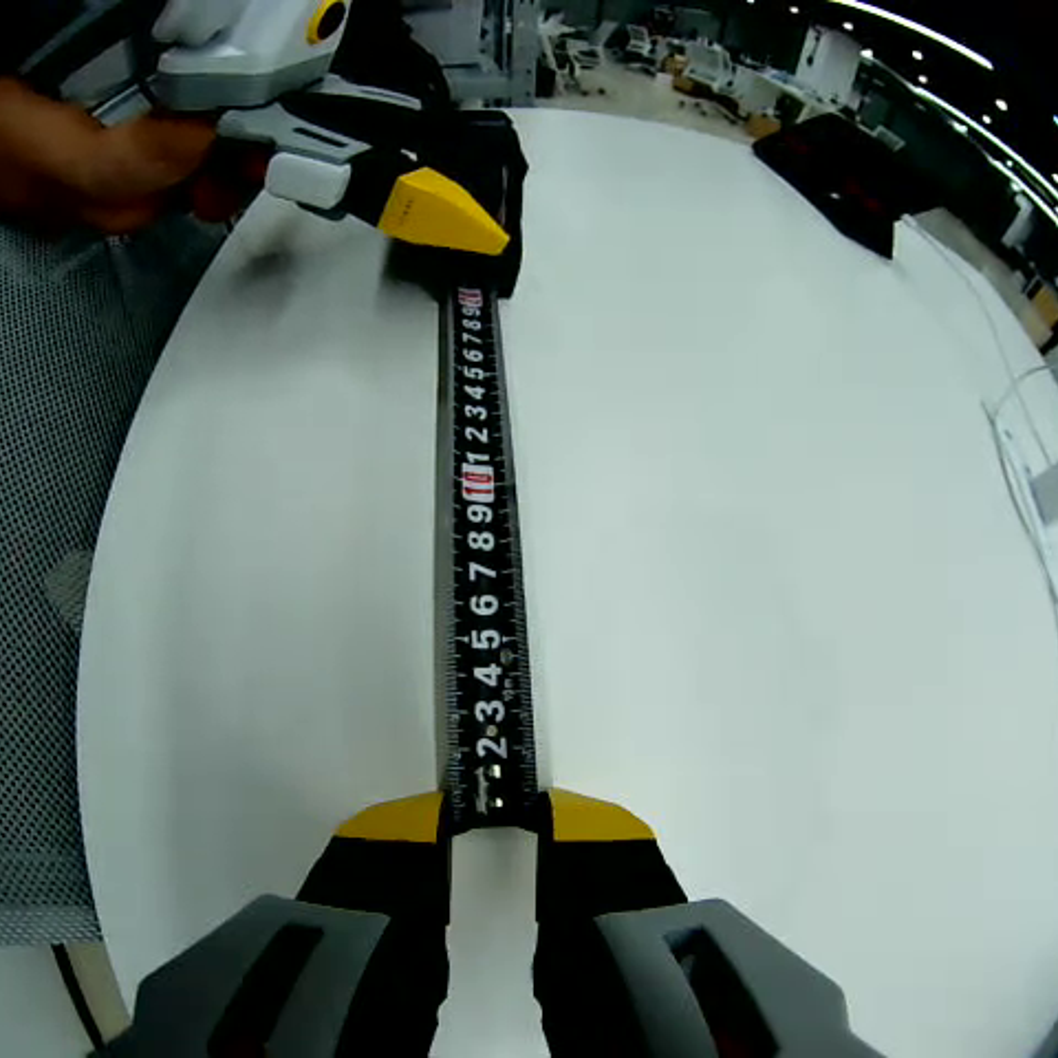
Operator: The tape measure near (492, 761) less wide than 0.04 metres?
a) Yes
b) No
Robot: a
